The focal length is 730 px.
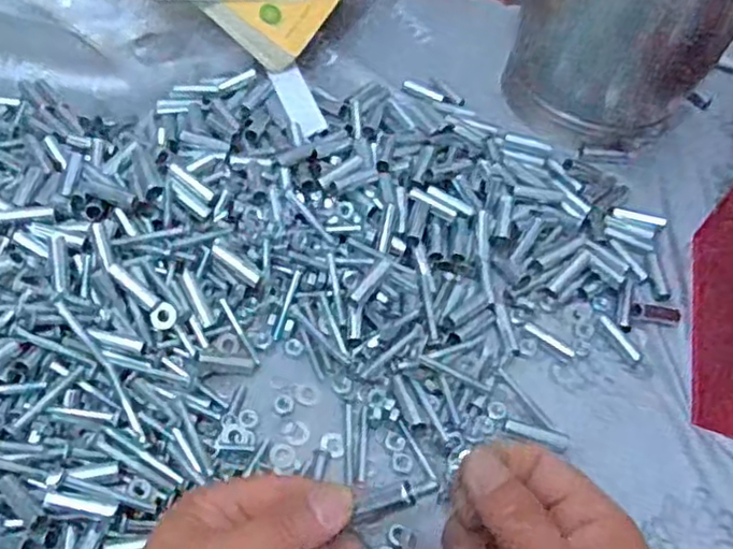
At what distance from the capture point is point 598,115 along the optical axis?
659mm

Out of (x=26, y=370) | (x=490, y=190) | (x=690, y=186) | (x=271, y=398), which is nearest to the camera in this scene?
(x=26, y=370)

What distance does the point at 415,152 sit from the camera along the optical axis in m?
0.58

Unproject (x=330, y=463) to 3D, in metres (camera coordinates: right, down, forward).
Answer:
(-0.024, 0.116, 0.447)

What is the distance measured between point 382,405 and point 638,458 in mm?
169

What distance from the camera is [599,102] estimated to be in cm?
65.1

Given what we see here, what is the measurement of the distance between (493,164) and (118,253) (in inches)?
11.88

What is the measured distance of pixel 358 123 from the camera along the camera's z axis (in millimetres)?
607

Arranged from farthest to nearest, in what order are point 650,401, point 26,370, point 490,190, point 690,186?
1. point 690,186
2. point 490,190
3. point 650,401
4. point 26,370

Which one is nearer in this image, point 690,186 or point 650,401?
point 650,401

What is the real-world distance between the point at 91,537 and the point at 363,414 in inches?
7.08

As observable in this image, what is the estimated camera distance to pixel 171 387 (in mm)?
442

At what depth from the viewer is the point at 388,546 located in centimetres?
41.9

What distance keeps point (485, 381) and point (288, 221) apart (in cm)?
17.3

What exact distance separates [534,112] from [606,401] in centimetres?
27.8

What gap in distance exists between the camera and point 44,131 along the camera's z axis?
0.56m

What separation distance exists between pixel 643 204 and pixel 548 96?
12.3 centimetres

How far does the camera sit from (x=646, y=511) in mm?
470

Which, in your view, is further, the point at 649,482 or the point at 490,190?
the point at 490,190

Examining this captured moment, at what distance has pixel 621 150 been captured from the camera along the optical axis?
2.200 feet

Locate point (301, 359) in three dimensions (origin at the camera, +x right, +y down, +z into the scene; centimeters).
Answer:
(-4.6, 5.7, 48.7)

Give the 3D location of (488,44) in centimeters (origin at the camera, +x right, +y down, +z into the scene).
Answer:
(11.4, -22.3, 73.6)

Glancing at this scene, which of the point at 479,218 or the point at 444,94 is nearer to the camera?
the point at 479,218
